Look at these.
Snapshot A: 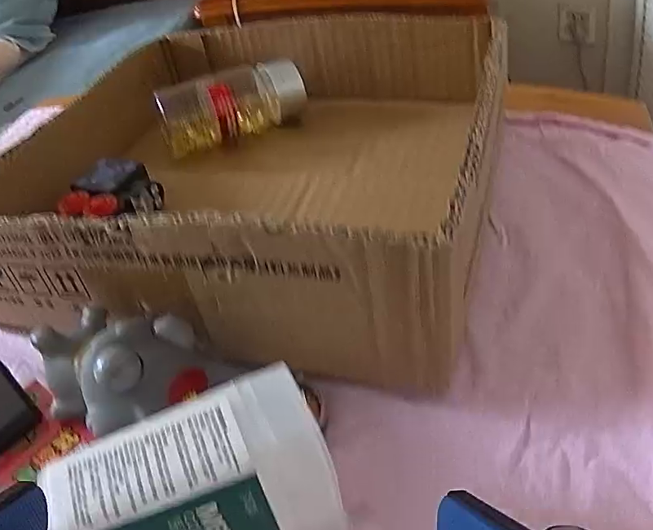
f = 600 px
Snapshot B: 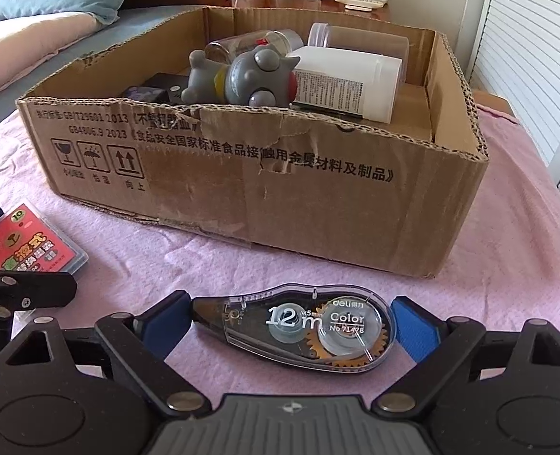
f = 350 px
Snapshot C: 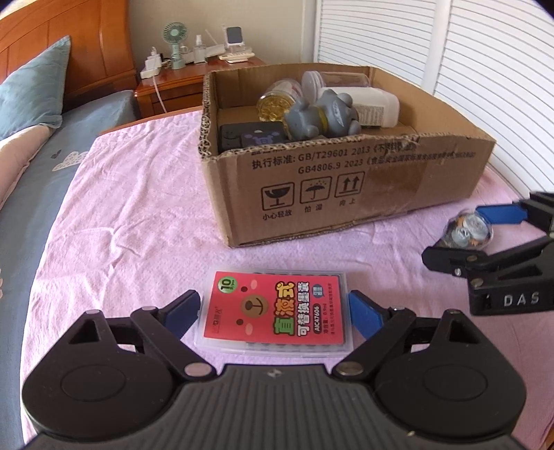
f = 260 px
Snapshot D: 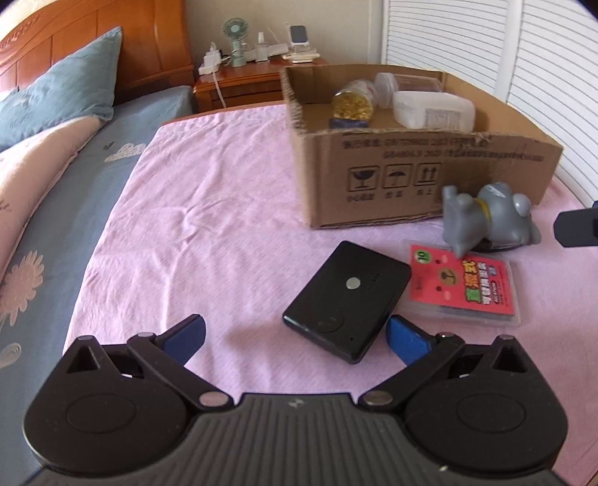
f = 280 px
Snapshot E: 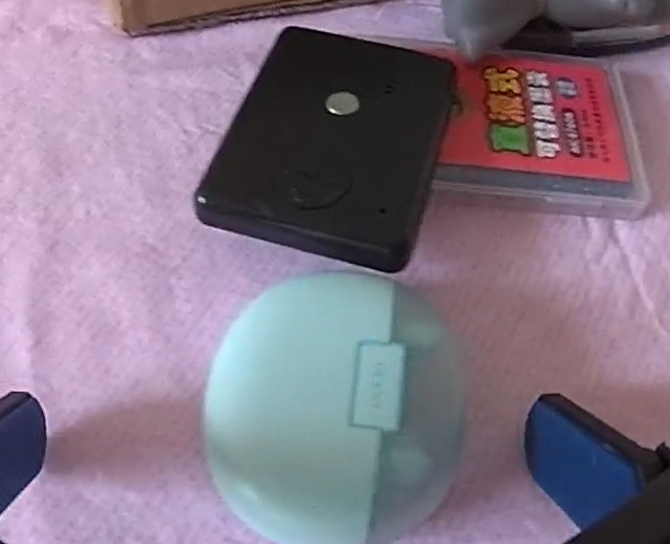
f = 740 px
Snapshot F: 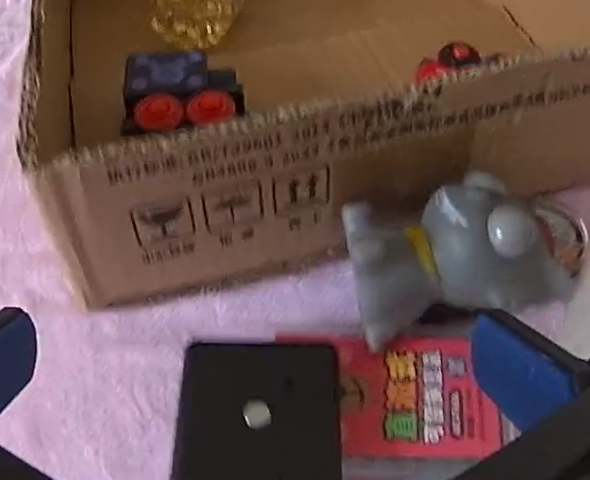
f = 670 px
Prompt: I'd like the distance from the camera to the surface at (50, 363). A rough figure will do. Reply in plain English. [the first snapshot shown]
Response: Looks like 22 cm.

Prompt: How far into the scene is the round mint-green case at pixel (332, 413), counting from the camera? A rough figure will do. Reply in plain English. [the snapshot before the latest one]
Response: I'd say 13 cm.

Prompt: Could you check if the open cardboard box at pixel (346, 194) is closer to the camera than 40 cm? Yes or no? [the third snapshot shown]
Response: yes

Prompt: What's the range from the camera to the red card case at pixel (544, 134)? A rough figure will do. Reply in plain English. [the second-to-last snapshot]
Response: It's 19 cm away.

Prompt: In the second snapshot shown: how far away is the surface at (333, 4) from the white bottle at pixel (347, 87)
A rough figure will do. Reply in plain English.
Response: I get 86 cm.

